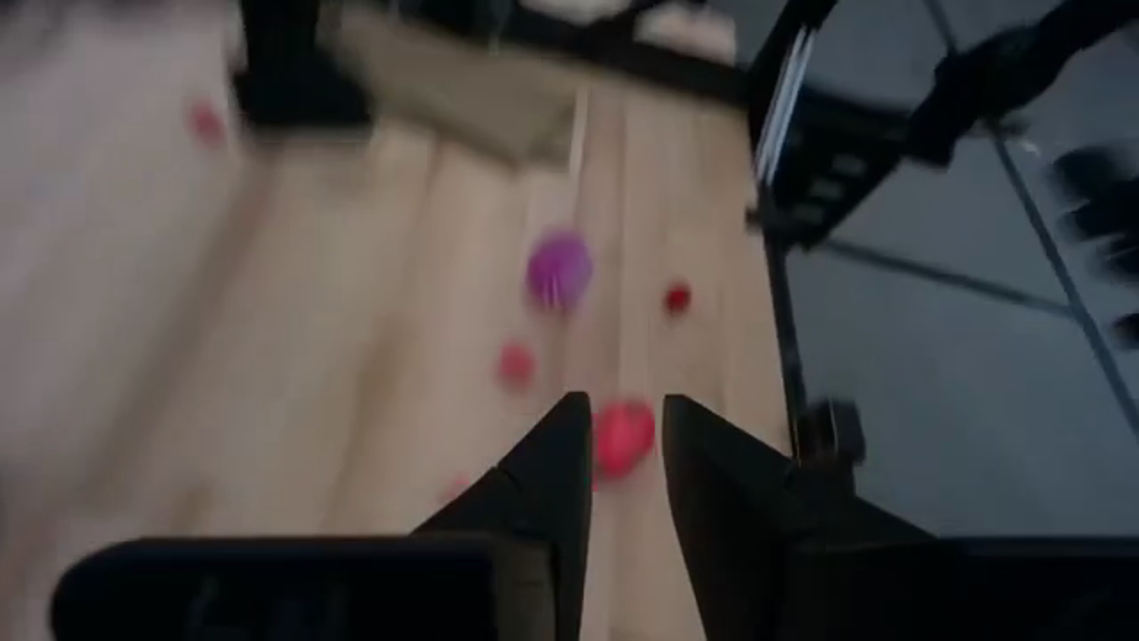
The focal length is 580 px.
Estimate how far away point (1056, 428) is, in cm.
189.0
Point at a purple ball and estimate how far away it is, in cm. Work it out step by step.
Location: (561, 267)
Opposite edges: (545, 313), (573, 228)
Apparent span = √((573 − 545)² + (313 − 228)²) = 89 px
Real span ≈ 7.3 cm
Depth = focal length × real span ÷ apparent span = 580 × 7.3 ÷ 89 = 47.6 cm
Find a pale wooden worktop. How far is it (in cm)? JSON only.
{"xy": [323, 339], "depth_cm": 41.4}
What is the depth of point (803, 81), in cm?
74.8
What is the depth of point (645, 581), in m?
0.384
